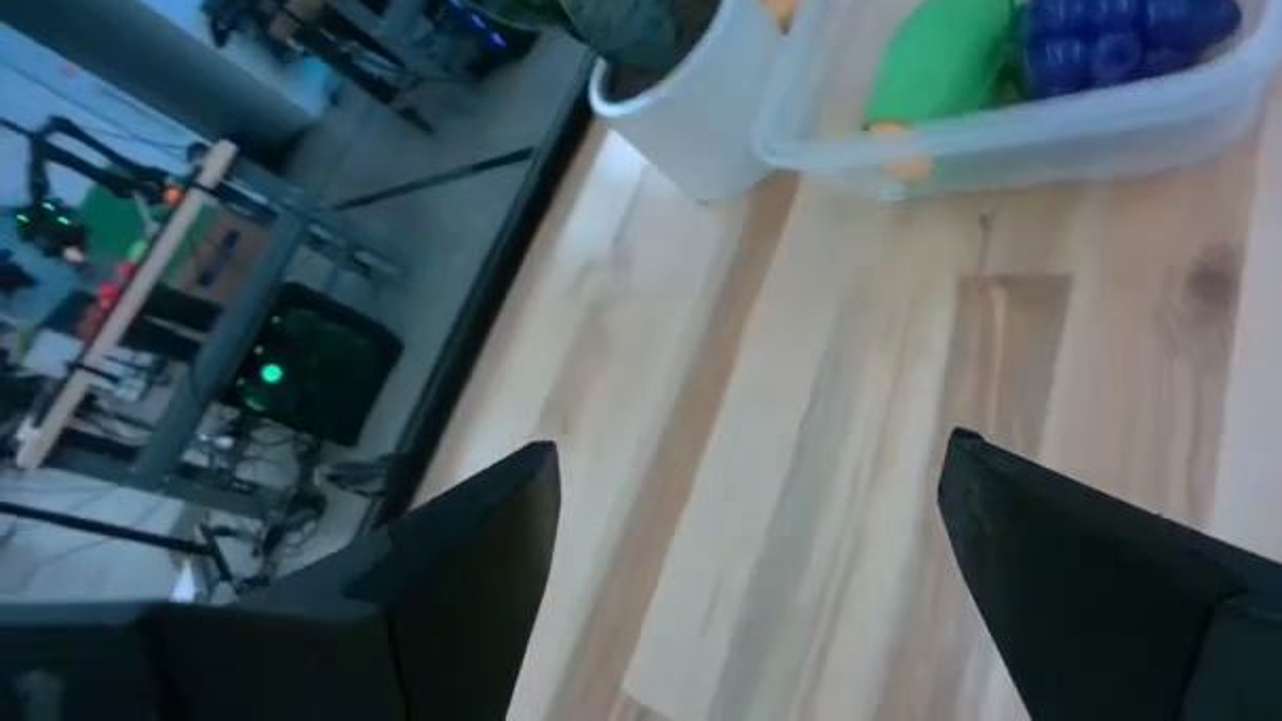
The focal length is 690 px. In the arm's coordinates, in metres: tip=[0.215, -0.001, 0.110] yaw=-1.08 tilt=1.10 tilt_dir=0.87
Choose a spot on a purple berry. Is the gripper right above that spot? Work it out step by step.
Purple berry: at (1118, 49)
Where the gripper would land: (993, 634)
Error right in the image ≈ 0.092 m
Error up in the image ≈ 0.151 m
Image right, in the arm's axes = (cos(yaw), sin(yaw)) = (cos(-1.08), sin(-1.08)) = (0.471, -0.882)
Image up, in the arm's axes = (-sin(yaw), cos(yaw)) = (0.882, 0.471)
Move = error right × image right + error up × image up = 0.092 × (0.471, -0.882) + 0.151 × (0.882, 0.471) = (0.177, -0.010) m
New position = tip + move = (0.215, -0.001) + (0.177, -0.010) = (0.392, -0.011) m
Distance to move = √(0.177² + (-0.010)²) = 0.177 m
Lined up (within 0.02 m)? 0.177 ≥ 0.02, so no
